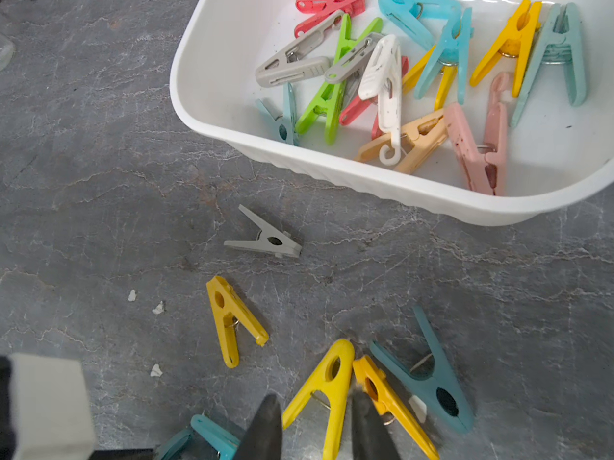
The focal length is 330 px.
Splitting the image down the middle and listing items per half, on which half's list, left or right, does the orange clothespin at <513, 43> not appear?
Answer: Left.
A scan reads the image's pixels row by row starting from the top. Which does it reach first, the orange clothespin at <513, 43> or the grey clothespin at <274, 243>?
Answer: The orange clothespin.
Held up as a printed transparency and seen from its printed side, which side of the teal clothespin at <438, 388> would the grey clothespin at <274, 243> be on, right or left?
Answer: Left.
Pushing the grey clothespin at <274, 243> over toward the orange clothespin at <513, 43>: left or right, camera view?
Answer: Right.
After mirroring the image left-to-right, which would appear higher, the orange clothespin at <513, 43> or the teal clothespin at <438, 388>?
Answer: The orange clothespin.
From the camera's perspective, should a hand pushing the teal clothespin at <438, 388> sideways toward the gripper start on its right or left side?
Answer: Right.
